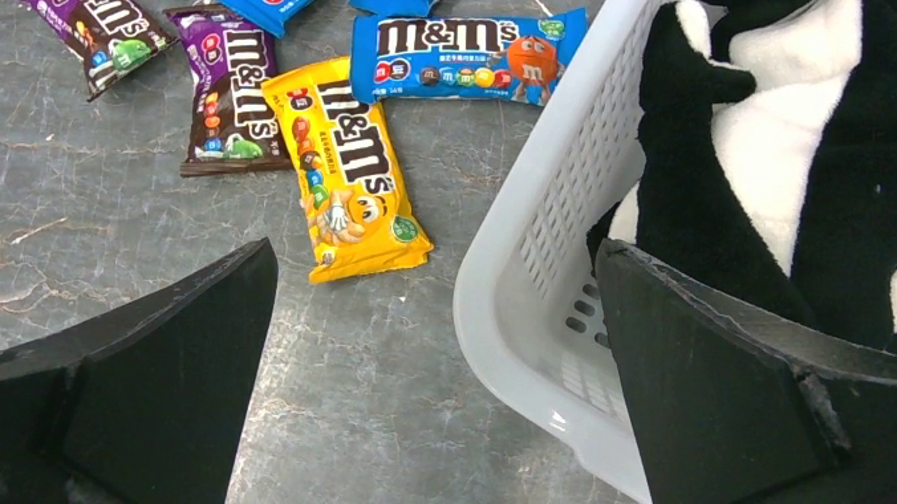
left or right the basket at x=544, y=226: right
tool tip to the basket at x=544, y=226 along axis: 5.1 cm
